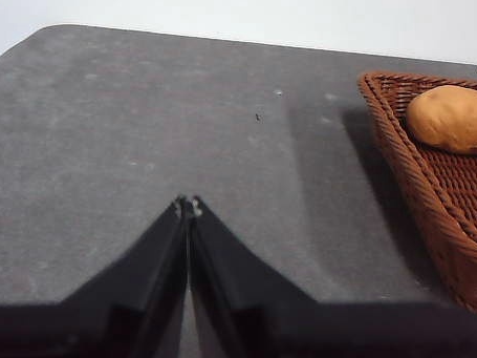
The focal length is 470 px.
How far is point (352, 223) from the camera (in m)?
0.369
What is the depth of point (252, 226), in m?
0.356
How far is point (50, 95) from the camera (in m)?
0.534
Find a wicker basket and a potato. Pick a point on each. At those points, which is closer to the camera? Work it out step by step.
Wicker basket: pixel (470, 238), depth ≈ 26.2 cm
Potato: pixel (458, 120), depth ≈ 43.2 cm
Comparison: 26.2 < 43.2
Answer: wicker basket
